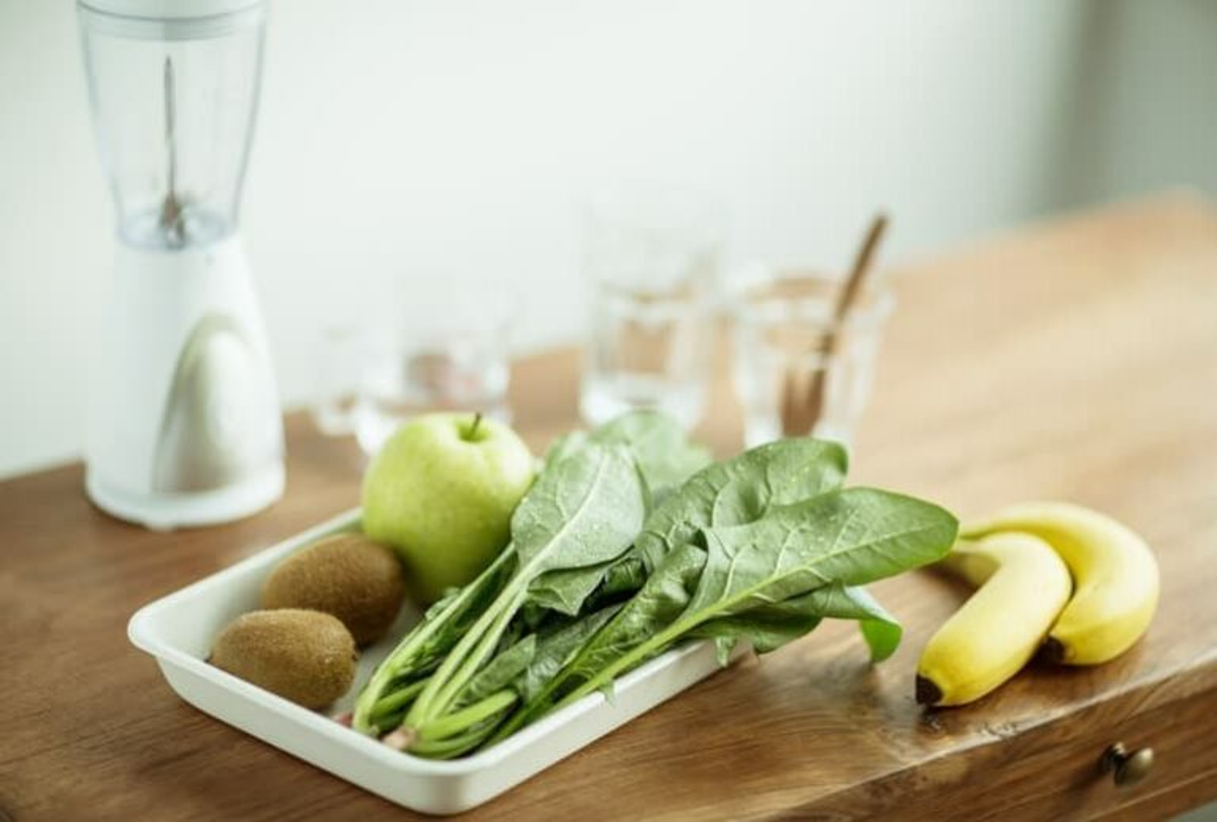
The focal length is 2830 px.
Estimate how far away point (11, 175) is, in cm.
159.7
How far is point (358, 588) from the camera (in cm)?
137.4
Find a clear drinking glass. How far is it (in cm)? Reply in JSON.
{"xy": [648, 304], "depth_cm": 164.4}
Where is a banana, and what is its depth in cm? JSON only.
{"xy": [1094, 577], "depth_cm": 141.7}
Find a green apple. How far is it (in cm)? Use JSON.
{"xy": [446, 496], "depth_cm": 138.9}
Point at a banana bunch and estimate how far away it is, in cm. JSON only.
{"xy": [1040, 597], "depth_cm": 138.9}
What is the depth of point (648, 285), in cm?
165.1
